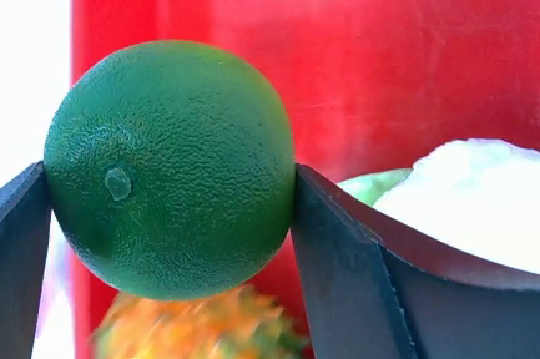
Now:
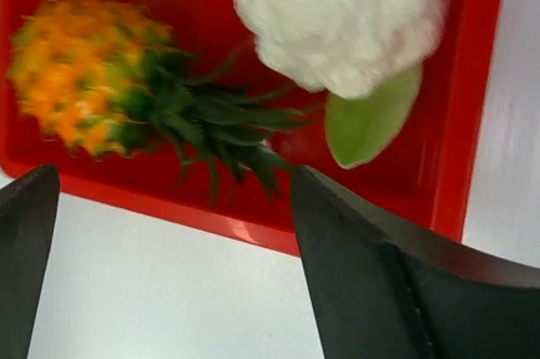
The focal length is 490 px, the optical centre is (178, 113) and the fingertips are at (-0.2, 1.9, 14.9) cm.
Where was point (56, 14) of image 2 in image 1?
[148, 316]
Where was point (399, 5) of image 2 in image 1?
out of view
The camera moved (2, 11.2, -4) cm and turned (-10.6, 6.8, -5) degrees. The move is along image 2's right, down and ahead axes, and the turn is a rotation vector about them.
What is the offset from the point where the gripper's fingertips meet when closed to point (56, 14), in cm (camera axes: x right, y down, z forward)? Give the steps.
Match in image 1: (148, 316)
Lens distortion: small
Corrected for the turn = (148, 316) rotated by (10.6, -6.8, 5) degrees = (79, 213)
Disparity in y = 213 - 14 = 199 px
Pixels from centre = 213 - 113 = 100 px
Depth = (focal length * move down - pixels from centre * move ahead) / disparity = (490 * 11.2 - 100 * (-4)) / 199 = (5488 - (-400)) / 199 = 5888 / 199 = 29.6 cm
Right of the camera = (x - centre x) * depth / focal length = (56 - 178) * 29.6 / 490 = -7.4 cm
Down from the camera = (y - centre y) * depth / focal length = (14 - 113) * 29.6 / 490 = -6.0 cm
From the fingertips = (right, down, depth) - fingertips = (-7.4, -6.0, 29.6) - (-0.2, 1.9, 14.9) = (-7.2, -7.9, 14.7) cm
Between the fingers? no
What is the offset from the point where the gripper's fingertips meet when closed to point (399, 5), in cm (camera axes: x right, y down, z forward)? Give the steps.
Match in image 1: out of view, so can't triangulate
Depth ~ 21.0 cm
Right of the camera = (x - centre x) * depth / focal length = (399 - 178) * 21.0 / 490 = 9.5 cm
Down from the camera = (y - centre y) * depth / focal length = (5 - 113) * 21.0 / 490 = -4.6 cm
From the fingertips = (right, down, depth) - fingertips = (9.5, -4.6, 21.0) - (-0.2, 1.9, 14.9) = (9.7, -6.5, 6.1) cm
Between the fingers? no
